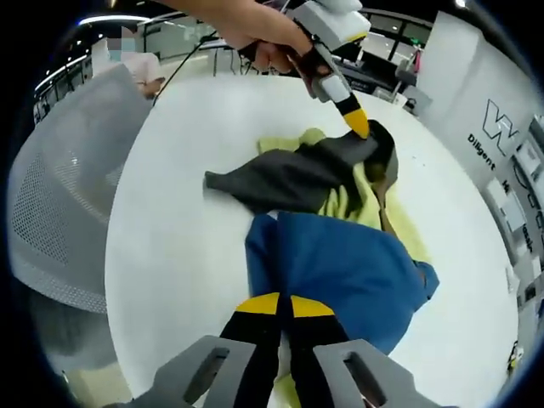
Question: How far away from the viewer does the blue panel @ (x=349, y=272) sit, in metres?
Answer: 0.11

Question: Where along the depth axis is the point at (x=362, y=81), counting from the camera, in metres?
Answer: 1.61

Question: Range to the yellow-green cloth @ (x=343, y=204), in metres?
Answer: 0.18

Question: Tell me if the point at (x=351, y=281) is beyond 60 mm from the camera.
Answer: Yes.

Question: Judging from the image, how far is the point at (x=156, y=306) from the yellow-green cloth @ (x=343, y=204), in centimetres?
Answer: 20

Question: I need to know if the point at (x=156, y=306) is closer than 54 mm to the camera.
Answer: No.

